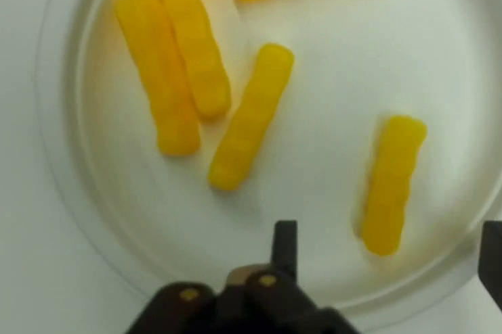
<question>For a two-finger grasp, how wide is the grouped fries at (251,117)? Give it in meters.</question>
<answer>0.012 meters</answer>
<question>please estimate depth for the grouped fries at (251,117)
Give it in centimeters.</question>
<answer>16.8 centimeters</answer>
